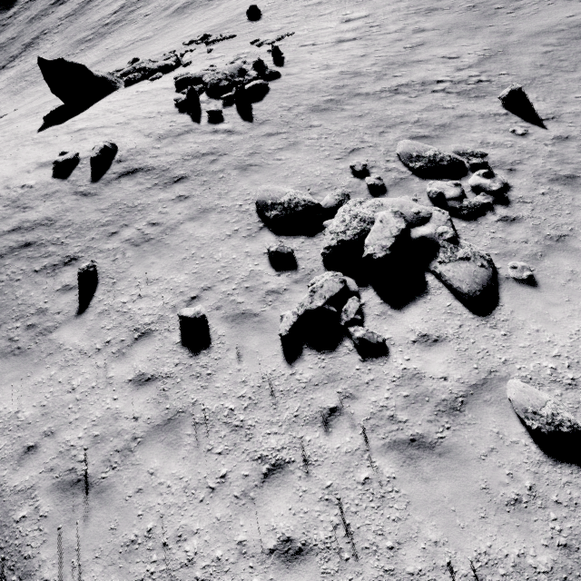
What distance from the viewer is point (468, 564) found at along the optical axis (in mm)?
4035

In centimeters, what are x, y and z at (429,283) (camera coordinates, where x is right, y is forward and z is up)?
(317, 661, 15)

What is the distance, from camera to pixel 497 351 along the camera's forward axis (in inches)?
219

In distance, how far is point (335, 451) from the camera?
4953mm

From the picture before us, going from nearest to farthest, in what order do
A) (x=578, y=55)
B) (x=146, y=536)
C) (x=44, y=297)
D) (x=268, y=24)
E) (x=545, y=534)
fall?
(x=545, y=534) → (x=146, y=536) → (x=44, y=297) → (x=578, y=55) → (x=268, y=24)

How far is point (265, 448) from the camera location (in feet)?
16.8

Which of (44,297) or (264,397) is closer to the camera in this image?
(264,397)

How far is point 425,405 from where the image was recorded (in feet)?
16.9

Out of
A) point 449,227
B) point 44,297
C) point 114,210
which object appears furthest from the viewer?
point 114,210

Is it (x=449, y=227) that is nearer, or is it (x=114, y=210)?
(x=449, y=227)

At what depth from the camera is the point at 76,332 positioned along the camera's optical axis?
715cm

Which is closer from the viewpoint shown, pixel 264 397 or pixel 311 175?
pixel 264 397

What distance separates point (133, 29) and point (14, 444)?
49746 mm

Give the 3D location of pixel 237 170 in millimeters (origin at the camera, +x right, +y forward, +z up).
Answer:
(-1807, 9883, 4092)

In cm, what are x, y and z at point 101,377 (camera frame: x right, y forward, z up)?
(-411, 630, -188)

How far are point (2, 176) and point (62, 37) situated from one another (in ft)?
197

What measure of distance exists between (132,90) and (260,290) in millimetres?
16736

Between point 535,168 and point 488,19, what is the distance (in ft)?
35.9

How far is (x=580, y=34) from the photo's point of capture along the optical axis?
38.3 feet

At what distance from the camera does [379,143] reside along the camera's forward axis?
9.78 m

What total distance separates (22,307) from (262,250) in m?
6.84

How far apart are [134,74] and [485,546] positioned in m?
25.1

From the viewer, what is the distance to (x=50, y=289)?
8.18 metres
